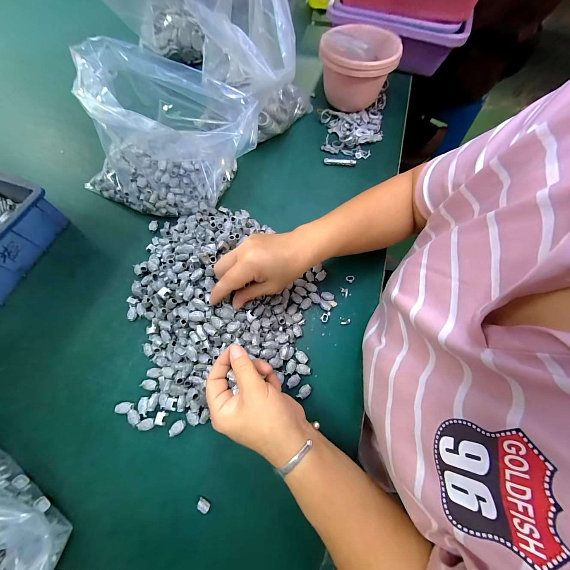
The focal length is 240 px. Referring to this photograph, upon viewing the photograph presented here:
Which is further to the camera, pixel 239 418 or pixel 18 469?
pixel 18 469

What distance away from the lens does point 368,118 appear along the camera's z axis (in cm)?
50.6

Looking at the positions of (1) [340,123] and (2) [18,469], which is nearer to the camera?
(2) [18,469]

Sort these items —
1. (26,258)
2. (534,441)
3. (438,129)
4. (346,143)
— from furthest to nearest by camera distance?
(438,129) → (346,143) → (26,258) → (534,441)

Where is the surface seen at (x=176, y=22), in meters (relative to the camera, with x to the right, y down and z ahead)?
(-0.243, -0.590, 0.548)

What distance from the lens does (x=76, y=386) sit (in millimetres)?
316

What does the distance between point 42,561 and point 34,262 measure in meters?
0.372

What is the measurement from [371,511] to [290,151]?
0.545 m

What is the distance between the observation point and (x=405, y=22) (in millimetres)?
482

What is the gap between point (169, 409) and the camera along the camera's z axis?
0.303 m

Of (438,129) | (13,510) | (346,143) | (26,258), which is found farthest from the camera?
(438,129)

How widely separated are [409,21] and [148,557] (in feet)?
3.019

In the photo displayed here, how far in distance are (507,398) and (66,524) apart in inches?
16.56

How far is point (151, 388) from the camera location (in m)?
0.312

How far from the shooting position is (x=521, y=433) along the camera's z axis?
0.130m

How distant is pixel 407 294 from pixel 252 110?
12.24 inches

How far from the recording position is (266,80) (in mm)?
345

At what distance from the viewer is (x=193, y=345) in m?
0.297

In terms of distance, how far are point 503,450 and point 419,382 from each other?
0.070m

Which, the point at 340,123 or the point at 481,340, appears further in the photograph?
the point at 340,123

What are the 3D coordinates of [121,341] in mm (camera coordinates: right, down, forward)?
(-229, 79, 341)

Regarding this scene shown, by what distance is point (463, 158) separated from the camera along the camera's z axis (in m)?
0.244

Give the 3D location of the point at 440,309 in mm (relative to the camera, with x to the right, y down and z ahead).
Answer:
(138, 22, 216)
